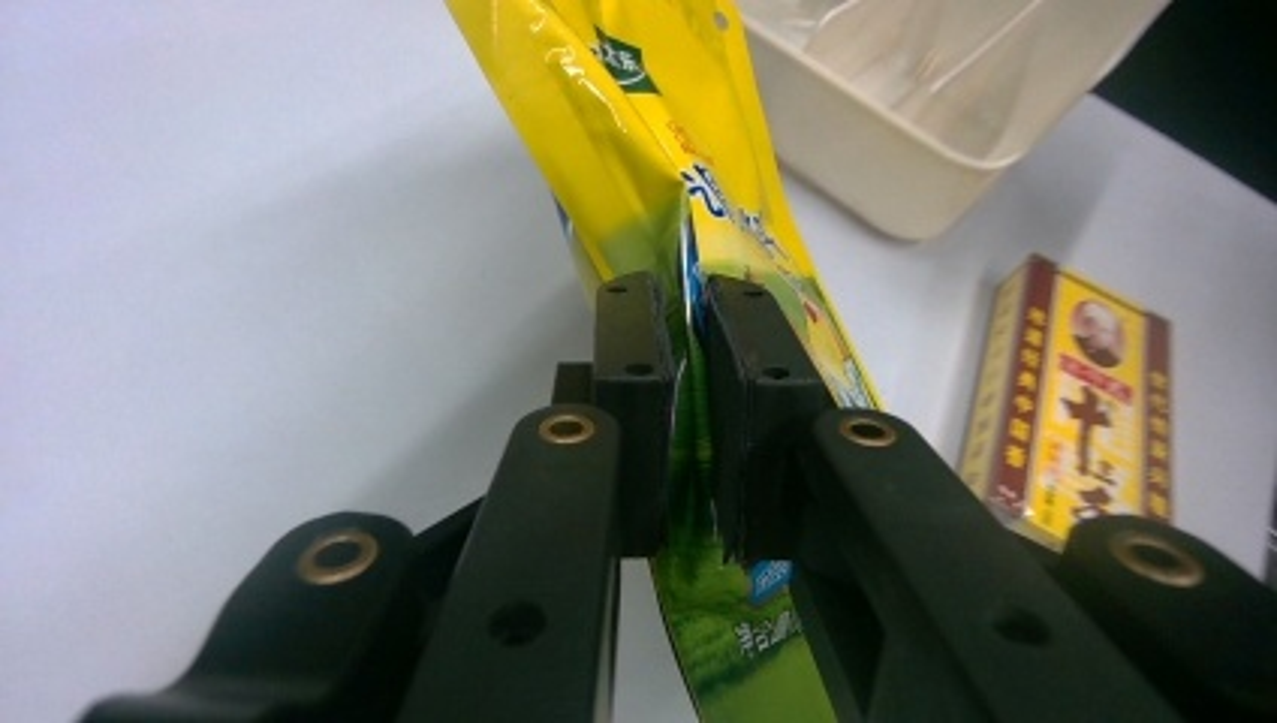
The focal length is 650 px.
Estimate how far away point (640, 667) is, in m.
0.167
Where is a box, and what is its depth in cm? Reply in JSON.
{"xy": [1067, 456], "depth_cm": 20.5}
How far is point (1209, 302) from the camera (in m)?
0.304
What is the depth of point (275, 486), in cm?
17.0
